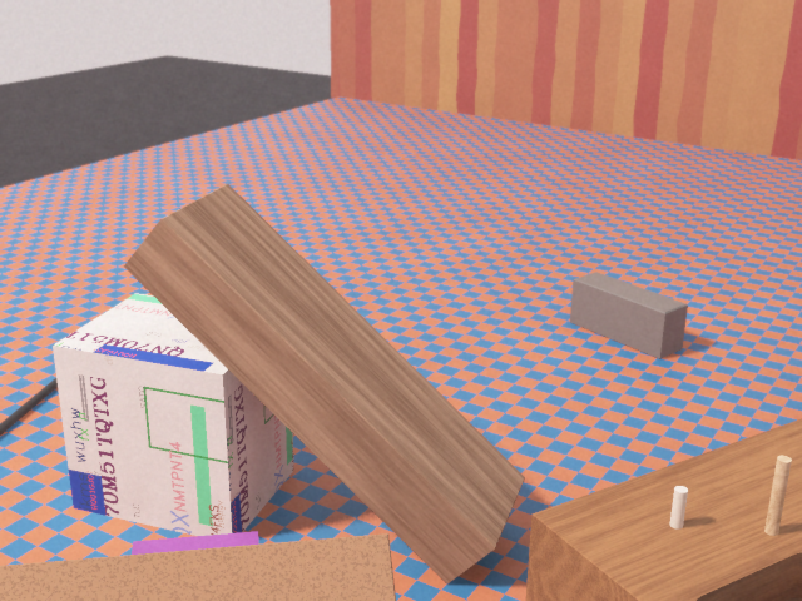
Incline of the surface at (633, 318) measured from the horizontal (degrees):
90
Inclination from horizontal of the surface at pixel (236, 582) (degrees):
38
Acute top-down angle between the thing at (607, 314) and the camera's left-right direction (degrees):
50
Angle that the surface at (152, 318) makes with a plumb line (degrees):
90
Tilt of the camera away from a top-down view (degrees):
68
